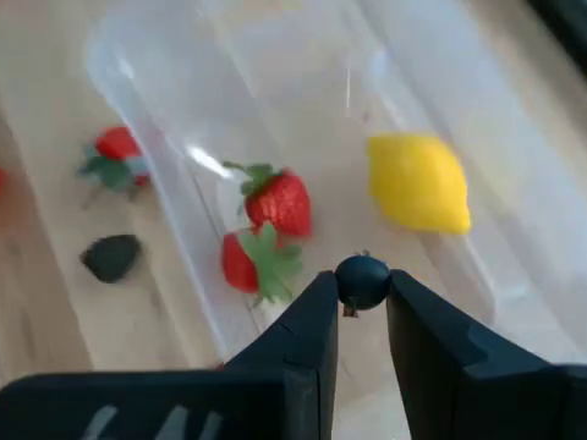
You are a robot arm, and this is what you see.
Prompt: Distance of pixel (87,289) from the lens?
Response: I'd say 21.7 centimetres.

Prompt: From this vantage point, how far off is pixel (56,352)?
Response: Close to 21.0 centimetres.

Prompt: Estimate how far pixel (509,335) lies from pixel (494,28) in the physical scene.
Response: It comes to 18.6 centimetres.

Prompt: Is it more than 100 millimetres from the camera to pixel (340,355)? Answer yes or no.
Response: yes

